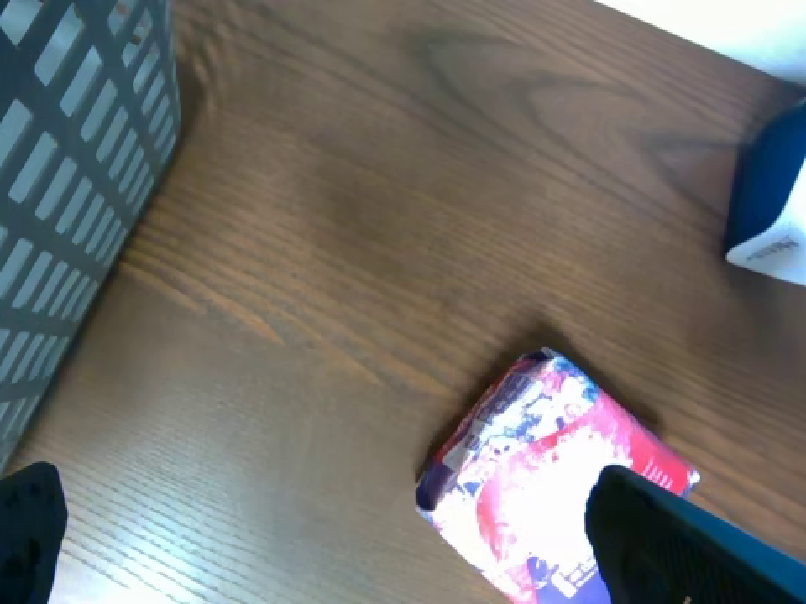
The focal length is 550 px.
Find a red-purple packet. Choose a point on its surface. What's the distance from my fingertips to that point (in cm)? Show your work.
Where the fingertips would meet: at (318, 496), depth ~ 9.5 cm
Red-purple packet: at (509, 479), depth ~ 32.4 cm
Ahead = object depth - fingertip depth = 32.4 - 9.5 = 22.9 cm
Right of the fingertips ~ 11.1 cm
Down from the fingertips ~ 7.1 cm
Straight-line distance = sqrt(ahead**2 + right**2 + down**2) = sqrt(22.9**2 + 11.1**2 + 7.1**2) = 26.4 cm
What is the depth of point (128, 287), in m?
0.38
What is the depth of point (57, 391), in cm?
36.4
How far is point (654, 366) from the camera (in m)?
0.40
